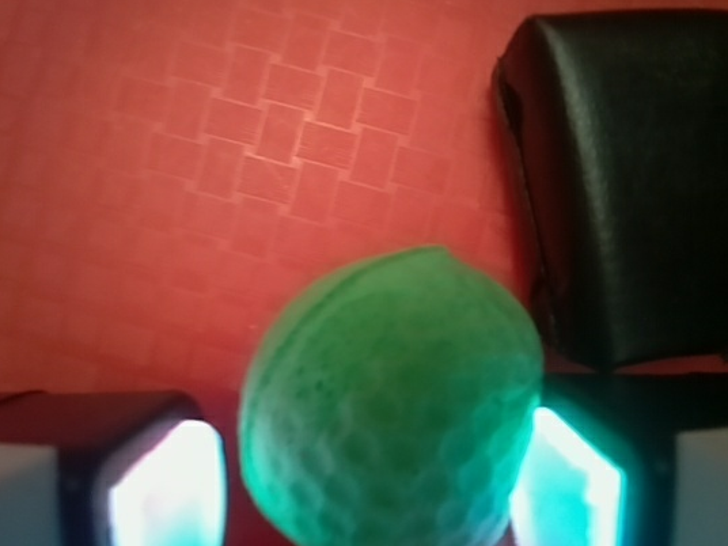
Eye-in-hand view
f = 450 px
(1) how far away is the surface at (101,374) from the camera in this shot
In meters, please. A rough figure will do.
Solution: Depth: 0.09 meters.
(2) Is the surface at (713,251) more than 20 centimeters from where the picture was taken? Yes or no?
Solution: No
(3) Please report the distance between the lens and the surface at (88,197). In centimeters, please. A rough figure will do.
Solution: The depth is 9 centimeters.
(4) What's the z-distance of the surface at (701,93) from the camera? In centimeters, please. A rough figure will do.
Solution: 8 centimeters, roughly.
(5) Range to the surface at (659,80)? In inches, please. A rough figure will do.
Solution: It's roughly 3 inches from the lens.
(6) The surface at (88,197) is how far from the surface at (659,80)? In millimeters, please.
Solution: 117 millimeters
